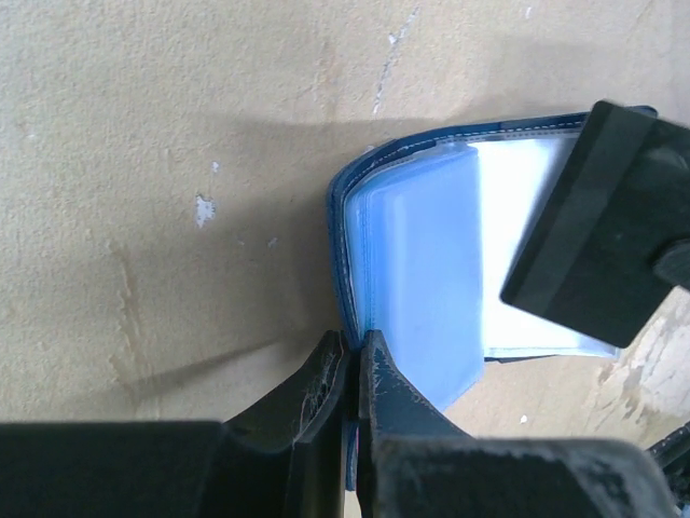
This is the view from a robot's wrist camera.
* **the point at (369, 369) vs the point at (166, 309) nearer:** The point at (369, 369)
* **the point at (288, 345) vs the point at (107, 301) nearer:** The point at (107, 301)
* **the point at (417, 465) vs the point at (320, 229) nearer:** The point at (417, 465)
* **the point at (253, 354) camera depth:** 152 millimetres
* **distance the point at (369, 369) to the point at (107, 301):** 72 millimetres
